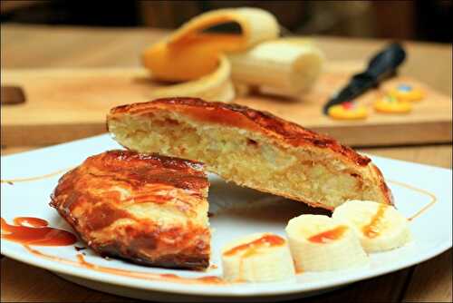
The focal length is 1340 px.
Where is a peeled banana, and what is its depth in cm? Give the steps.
Pixel: (278, 66)
Endpoints: (231, 68), (322, 64)
Apparent size = √((322 − 231)² + (68 − 64)²) = 91 px
True size ≈ 6.7 cm
Depth = focal length × true size ÷ apparent size = 1340 × 6.7 ÷ 91 = 98.7 cm
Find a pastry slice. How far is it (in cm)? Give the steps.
Pixel: (251, 150)
Endpoints: (112, 112), (387, 188)
Apparent size = √((387 − 112)² + (188 − 112)²) = 285 px
True size ≈ 13.5 cm
Depth = focal length × true size ÷ apparent size = 1340 × 13.5 ÷ 285 = 63.5 cm
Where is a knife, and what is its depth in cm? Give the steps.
Pixel: (371, 74)
Endpoints: (323, 112), (403, 49)
Apparent size = √((403 − 323)² + (112 − 49)²) = 102 px
True size ≈ 7.9 cm
Depth = focal length × true size ÷ apparent size = 1340 × 7.9 ÷ 102 = 103.8 cm
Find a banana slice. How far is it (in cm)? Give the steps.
Pixel: (323, 244)
Endpoints: (286, 232), (368, 259)
Apparent size = √((368 − 286)² + (259 − 232)²) = 86 px
True size ≈ 3.6 cm
Depth = focal length × true size ÷ apparent size = 1340 × 3.6 ÷ 86 = 56.1 cm
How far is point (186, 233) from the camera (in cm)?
55.3
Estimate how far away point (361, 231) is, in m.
0.580
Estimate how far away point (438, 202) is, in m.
0.648
